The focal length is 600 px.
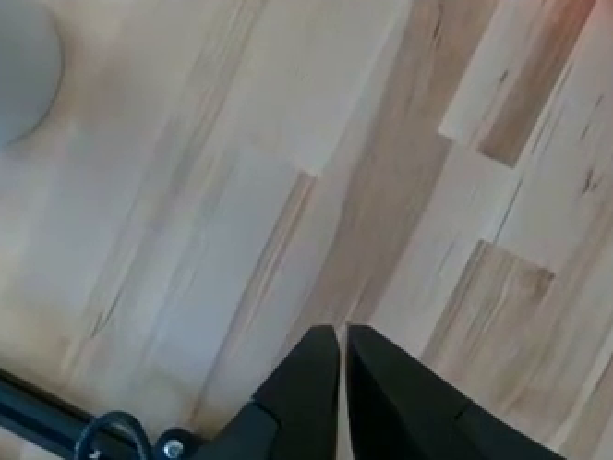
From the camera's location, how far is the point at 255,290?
0.324 meters

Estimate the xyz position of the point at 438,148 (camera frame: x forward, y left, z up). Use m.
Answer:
(0.317, -0.069, 0.042)

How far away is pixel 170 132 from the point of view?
0.325 metres

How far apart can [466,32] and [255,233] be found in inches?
5.99

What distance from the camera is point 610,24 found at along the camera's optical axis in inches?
12.23

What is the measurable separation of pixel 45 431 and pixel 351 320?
0.179m

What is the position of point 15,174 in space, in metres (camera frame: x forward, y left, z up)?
(0.331, 0.163, 0.031)

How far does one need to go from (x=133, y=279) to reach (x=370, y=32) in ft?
0.604

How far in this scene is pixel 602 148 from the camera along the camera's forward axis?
0.312 metres

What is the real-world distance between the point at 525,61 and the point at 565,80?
0.023 meters

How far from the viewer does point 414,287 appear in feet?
1.047

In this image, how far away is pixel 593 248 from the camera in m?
0.313

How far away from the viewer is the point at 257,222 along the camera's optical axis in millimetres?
324

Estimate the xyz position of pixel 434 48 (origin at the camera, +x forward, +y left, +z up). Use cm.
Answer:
(31.6, -6.7, 9.4)

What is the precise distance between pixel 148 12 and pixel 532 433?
1.004 ft

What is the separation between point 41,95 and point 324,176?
0.154 meters

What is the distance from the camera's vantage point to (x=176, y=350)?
328 millimetres

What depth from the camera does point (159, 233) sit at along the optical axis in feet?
1.072
